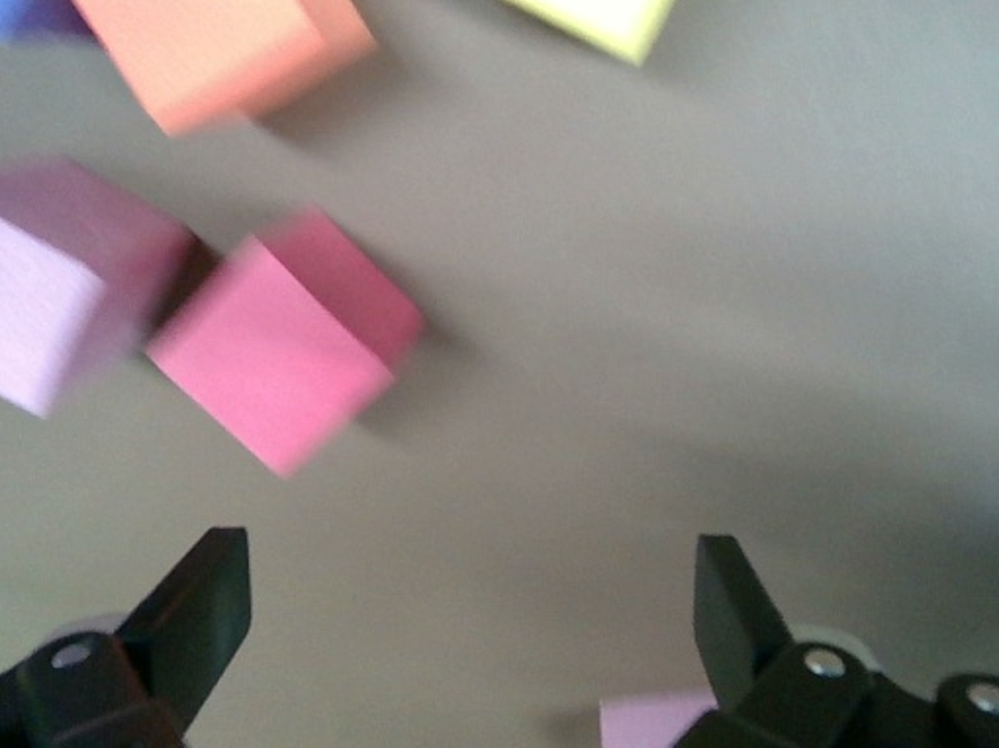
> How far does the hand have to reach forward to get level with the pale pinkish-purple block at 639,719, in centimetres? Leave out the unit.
17.9
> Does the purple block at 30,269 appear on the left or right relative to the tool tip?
left
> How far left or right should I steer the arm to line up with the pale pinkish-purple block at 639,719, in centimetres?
right: 6.6
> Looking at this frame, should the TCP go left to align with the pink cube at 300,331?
yep
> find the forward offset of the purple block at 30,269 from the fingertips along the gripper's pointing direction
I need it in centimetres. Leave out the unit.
8.7
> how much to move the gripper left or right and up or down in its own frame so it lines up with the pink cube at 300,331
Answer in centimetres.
left: 6.3; up: 3.9
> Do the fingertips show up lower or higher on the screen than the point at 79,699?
higher
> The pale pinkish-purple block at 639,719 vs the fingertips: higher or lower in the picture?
lower
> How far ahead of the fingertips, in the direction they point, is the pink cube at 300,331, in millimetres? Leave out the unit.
91
